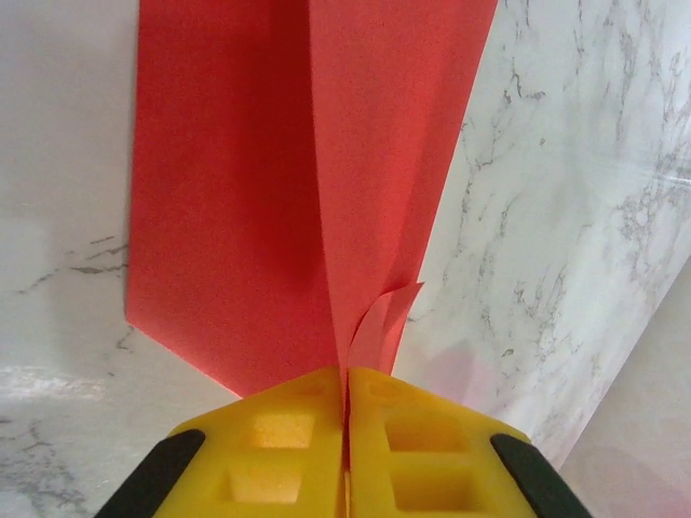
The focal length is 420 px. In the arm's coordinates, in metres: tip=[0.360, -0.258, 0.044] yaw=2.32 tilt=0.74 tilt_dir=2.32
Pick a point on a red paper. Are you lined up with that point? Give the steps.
Red paper: at (298, 123)
Where the gripper would land, going straight down: (287, 336)
Offset right in the picture ≈ 0.008 m
Offset up in the picture ≈ 0.053 m
Picture right, in the arm's axes = (cos(yaw), sin(yaw)) = (cos(2.32), sin(2.32)) = (-0.681, 0.732)
Picture up, in the arm's axes = (-sin(yaw), cos(yaw)) = (-0.732, -0.681)
Move = offset right × picture right + offset up × picture up = 0.008 × (-0.681, 0.732) + 0.053 × (-0.732, -0.681) = (-0.044, -0.030) m
Target = tip + move = (0.360, -0.258) + (-0.044, -0.030) = (0.316, -0.288) m
Distance to move = √((-0.044)² + (-0.030)²) = 0.053 m
Lined up (within 0.02 m)? 0.053 ≥ 0.02, so no
